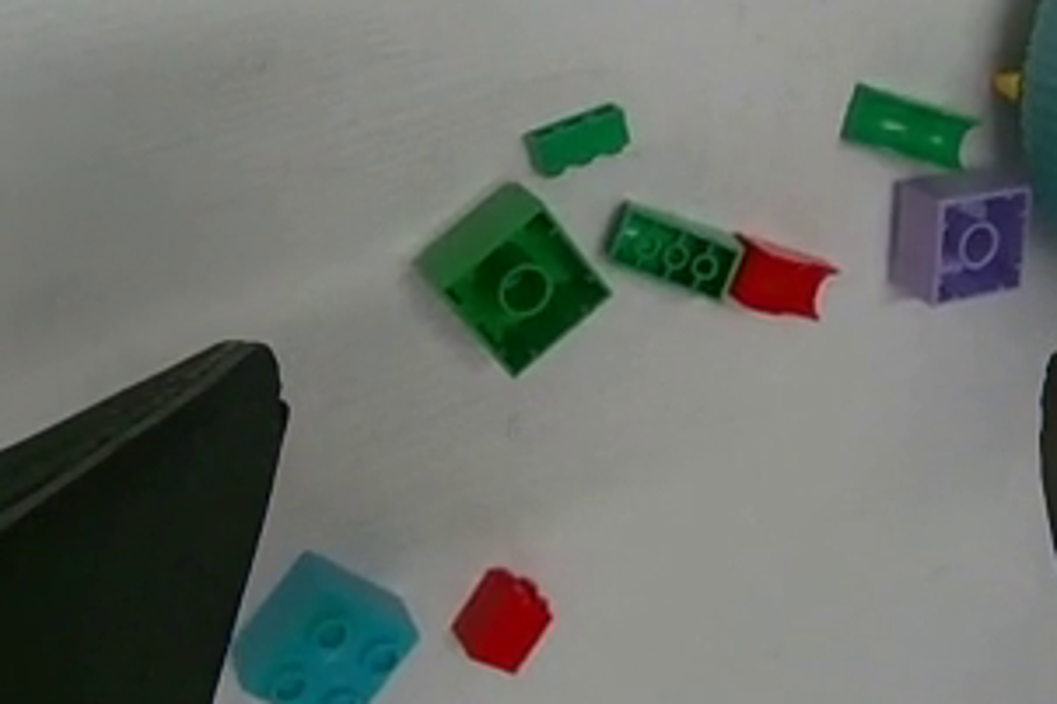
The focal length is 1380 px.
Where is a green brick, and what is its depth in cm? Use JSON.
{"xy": [505, 267], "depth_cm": 32.3}
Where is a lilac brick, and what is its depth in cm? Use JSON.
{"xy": [957, 222], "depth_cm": 38.6}
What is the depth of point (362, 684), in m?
0.341
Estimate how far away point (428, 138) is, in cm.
32.6
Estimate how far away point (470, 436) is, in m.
0.356
